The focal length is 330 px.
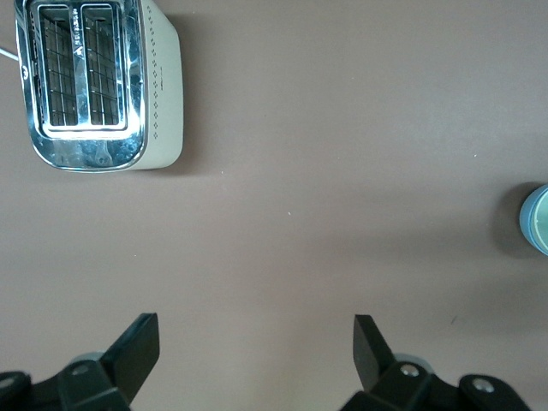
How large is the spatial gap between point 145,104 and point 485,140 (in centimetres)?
55.2

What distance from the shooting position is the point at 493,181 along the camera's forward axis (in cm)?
58.2

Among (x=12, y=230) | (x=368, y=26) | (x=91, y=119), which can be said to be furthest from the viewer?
(x=12, y=230)

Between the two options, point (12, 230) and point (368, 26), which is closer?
point (368, 26)

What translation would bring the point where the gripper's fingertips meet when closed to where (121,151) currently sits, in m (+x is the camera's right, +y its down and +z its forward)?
(-0.185, -0.135, 0.251)

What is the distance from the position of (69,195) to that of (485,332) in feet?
2.68

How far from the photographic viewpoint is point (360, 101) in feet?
1.86

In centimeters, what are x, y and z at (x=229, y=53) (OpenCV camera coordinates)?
(-7.9, -26.5, 56.1)

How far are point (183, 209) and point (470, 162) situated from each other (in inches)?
20.32

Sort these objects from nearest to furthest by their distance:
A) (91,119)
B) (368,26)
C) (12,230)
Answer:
1. (91,119)
2. (368,26)
3. (12,230)

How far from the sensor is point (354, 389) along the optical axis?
0.64m

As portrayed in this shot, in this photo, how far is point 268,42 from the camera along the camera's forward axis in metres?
0.56

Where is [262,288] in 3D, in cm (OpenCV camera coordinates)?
(-2.7, 14.9, 62.0)

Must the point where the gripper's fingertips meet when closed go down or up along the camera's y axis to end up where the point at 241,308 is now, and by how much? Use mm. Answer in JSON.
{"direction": "down", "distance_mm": 126}

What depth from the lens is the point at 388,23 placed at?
549 mm

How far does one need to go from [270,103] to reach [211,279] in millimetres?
336

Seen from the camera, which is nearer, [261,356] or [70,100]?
[70,100]

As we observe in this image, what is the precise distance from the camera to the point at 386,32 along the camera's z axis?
0.55 metres

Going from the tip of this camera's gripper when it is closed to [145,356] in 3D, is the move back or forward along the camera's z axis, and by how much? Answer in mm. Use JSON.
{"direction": "back", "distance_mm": 28}

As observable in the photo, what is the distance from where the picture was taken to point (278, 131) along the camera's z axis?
1.895ft

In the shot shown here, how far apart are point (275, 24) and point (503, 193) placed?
1.629 feet

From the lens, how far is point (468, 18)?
0.55 meters

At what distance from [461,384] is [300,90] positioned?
536 millimetres

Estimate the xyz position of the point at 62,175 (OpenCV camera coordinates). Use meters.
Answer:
(-0.389, -0.060, 0.597)

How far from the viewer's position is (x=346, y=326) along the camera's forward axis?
626mm

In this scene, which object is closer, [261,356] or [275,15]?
[275,15]

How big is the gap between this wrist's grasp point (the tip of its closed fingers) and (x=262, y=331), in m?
0.50
